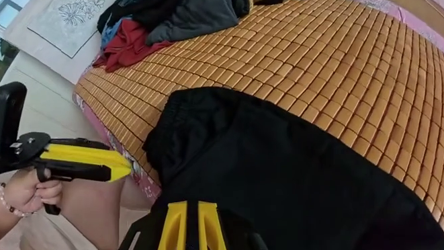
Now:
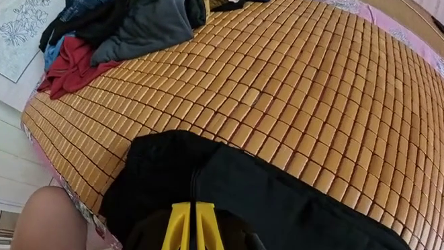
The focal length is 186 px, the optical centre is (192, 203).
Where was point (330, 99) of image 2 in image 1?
[355, 76]
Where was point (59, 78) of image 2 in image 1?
[115, 54]
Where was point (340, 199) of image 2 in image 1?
[363, 154]
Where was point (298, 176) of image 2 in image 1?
[324, 130]
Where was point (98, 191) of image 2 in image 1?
[142, 139]
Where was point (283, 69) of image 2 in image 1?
[314, 51]
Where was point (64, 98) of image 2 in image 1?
[118, 71]
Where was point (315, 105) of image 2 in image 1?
[341, 79]
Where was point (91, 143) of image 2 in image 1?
[141, 104]
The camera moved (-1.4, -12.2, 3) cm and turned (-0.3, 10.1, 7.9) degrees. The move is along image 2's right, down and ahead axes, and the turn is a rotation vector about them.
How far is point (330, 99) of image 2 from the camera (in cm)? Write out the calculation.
Match in image 1: (355, 76)
Lens distortion: too large to triangulate
Depth by eye: about 30.8 cm
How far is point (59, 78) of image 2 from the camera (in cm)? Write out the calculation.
Match in image 1: (115, 54)
Lens distortion: too large to triangulate
Depth by eye: about 57.3 cm
